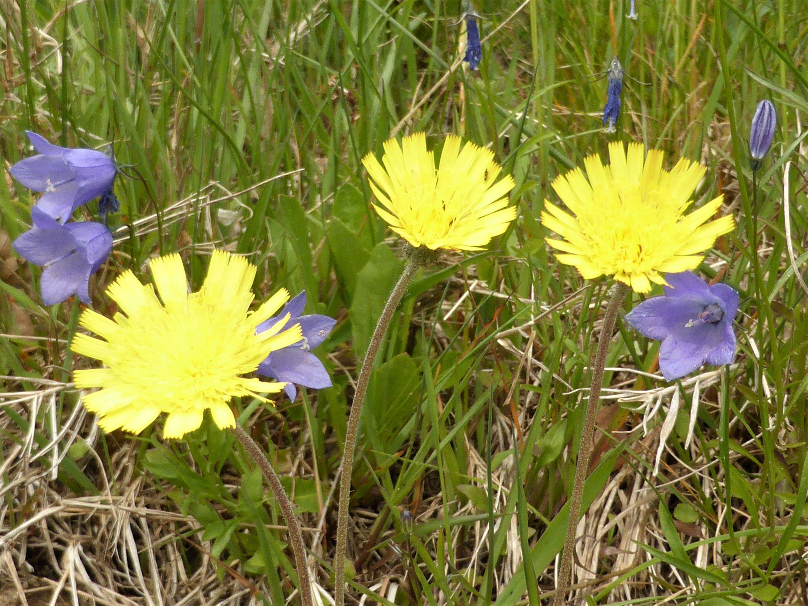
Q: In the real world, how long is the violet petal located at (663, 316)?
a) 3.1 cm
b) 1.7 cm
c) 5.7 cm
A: b
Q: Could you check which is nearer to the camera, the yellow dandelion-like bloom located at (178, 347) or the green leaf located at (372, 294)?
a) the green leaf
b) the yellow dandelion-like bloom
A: b
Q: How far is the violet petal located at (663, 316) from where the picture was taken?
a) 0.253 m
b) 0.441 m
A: a
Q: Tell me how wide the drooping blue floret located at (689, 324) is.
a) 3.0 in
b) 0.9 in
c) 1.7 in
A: b
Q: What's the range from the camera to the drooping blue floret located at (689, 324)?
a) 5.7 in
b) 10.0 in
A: b
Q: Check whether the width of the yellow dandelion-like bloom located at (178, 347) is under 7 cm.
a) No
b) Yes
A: b
